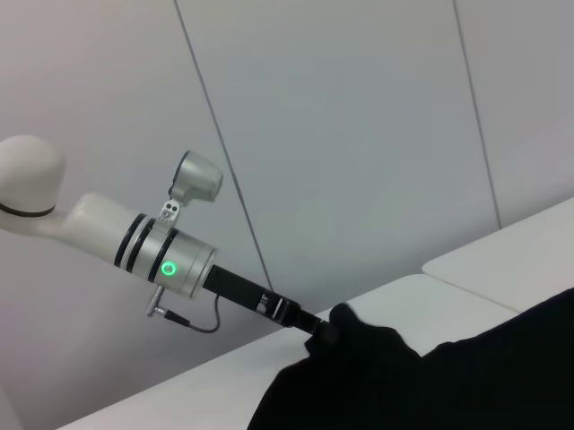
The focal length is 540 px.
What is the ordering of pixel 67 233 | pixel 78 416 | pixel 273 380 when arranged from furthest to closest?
pixel 78 416, pixel 273 380, pixel 67 233

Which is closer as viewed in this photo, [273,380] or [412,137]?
[273,380]

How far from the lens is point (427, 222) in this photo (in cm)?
86.2

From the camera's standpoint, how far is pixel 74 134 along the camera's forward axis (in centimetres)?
70.5

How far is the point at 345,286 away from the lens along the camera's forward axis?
84.9cm

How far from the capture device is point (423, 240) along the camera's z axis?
0.867 m

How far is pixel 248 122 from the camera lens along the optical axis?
0.759 meters

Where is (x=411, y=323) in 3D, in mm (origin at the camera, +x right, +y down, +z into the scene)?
(145, 131, 664)

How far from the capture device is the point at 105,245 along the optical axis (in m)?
0.488

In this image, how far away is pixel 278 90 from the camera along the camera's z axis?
2.495 feet

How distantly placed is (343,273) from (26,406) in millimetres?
481

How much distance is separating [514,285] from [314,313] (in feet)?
0.981

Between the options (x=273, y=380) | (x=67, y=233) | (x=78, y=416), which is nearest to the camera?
(x=67, y=233)

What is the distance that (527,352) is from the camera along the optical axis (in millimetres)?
529

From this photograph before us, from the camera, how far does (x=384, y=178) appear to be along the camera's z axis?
828 millimetres

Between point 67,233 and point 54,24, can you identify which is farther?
point 54,24

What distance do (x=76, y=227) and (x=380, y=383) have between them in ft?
1.069

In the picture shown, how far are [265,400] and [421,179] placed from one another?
0.430 m

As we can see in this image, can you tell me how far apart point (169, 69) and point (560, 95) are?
60.7 centimetres

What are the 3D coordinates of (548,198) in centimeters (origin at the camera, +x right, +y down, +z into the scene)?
(42.3, -3.0, 90.7)

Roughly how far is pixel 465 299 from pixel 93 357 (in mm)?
503

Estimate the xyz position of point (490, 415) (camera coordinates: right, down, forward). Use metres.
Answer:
(0.168, 0.169, 0.465)
